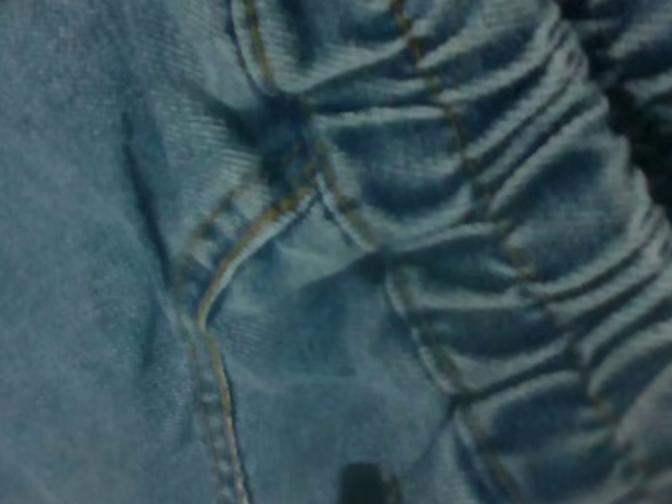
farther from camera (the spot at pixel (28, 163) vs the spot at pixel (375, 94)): The spot at pixel (28, 163).
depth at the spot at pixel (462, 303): 15.2 cm.
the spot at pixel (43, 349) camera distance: 23.9 cm.
